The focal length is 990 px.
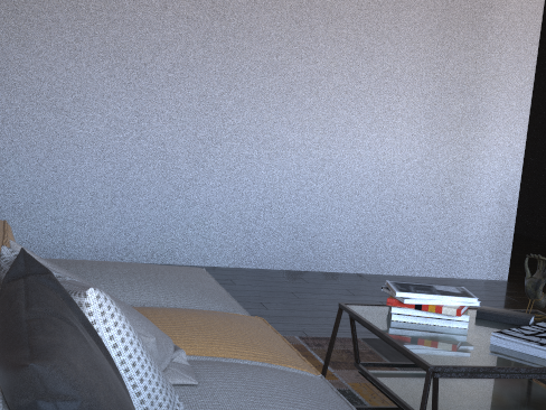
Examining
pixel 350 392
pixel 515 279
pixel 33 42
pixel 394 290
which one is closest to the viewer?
pixel 394 290

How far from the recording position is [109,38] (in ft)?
19.1

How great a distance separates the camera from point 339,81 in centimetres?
619

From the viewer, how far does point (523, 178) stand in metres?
9.57

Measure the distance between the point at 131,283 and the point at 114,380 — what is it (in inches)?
74.5

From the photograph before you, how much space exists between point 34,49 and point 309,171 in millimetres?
1774

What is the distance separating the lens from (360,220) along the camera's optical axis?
6.34 m

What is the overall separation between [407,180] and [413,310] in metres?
3.35

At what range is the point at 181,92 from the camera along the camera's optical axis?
19.5ft

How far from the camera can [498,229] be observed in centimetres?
660

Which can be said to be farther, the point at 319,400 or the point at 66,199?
the point at 66,199

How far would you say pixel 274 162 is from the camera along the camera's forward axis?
6.15m

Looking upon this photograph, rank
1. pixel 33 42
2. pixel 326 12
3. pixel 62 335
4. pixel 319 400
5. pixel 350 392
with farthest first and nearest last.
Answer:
pixel 326 12
pixel 33 42
pixel 350 392
pixel 319 400
pixel 62 335

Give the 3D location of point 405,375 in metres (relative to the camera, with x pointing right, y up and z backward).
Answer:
(0.44, -0.57, -3.26)

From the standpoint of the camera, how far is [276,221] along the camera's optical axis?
6202mm

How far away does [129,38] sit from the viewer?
5842 millimetres

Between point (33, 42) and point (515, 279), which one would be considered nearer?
point (33, 42)

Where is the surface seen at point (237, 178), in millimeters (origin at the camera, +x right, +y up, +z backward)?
(-213, 159, -6107)

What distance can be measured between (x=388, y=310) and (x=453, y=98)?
3398mm

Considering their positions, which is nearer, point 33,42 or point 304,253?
point 33,42

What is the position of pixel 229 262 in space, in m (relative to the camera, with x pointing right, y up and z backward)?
(-0.27, -0.36, -6.16)

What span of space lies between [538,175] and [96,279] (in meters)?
6.71

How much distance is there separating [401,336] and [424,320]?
0.23 m
